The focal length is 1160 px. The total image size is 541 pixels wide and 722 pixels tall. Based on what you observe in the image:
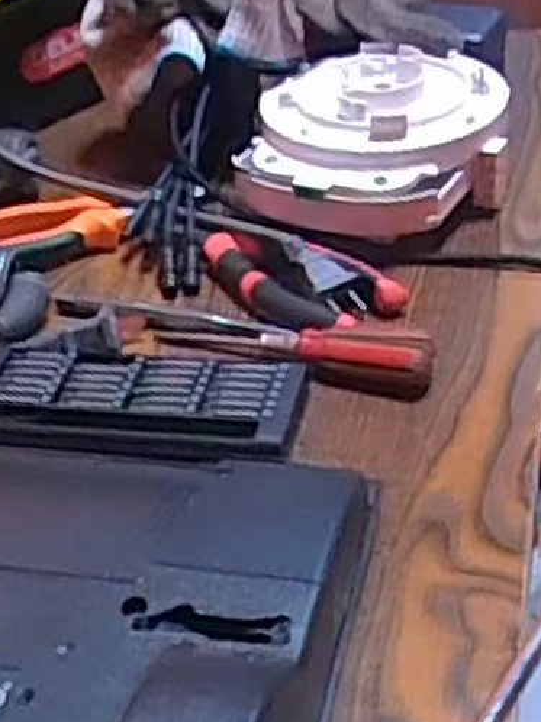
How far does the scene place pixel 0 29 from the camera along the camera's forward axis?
28.82 inches

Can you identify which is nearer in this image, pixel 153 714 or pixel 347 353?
pixel 153 714

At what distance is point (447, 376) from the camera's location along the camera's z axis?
54.6 centimetres

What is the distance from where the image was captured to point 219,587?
387 millimetres

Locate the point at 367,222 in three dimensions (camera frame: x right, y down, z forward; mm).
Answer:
(52, -73, 620)

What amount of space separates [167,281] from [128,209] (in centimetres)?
6.3

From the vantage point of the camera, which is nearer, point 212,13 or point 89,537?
point 89,537

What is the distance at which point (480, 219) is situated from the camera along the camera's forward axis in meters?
0.66

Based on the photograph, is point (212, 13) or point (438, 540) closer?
point (438, 540)

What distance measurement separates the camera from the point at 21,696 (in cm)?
35.8

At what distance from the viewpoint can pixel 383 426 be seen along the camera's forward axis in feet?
1.72

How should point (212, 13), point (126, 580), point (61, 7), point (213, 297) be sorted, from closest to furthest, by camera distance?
point (126, 580), point (213, 297), point (212, 13), point (61, 7)

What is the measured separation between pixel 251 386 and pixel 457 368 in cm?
10.0

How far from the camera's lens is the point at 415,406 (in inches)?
20.85

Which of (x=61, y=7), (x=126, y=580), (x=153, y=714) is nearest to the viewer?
(x=153, y=714)

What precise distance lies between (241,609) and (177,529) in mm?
49

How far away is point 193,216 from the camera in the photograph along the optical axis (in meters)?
0.65

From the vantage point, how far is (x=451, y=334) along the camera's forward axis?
0.58 meters

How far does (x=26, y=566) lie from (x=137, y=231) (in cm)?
28.5

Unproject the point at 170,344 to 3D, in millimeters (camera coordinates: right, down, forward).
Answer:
(-50, -8, 583)

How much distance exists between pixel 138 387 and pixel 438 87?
0.26m

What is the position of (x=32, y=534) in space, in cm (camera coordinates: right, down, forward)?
(-8.7, 6.4, 42.4)

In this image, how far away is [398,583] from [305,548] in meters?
0.06
